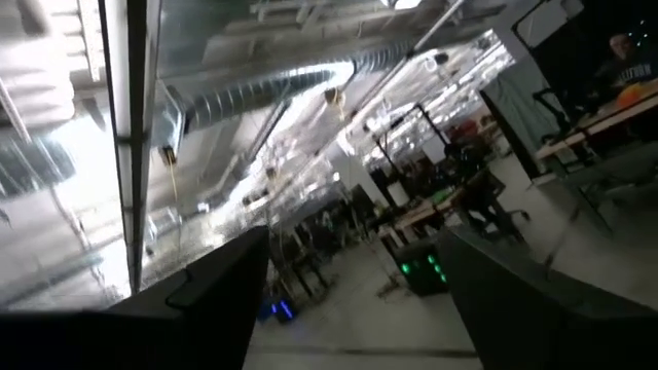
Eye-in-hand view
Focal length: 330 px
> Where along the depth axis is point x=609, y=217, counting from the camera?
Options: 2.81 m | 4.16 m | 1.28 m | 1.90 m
2.81 m
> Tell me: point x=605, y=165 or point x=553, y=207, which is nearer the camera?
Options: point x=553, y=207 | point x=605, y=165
point x=605, y=165
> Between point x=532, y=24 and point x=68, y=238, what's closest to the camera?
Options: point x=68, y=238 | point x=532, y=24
point x=532, y=24
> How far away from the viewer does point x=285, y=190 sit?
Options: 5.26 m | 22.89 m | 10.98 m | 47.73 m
5.26 m
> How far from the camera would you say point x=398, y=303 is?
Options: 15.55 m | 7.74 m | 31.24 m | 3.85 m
3.85 m
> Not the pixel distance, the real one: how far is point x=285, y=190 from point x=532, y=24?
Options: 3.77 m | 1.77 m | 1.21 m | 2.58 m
3.77 m
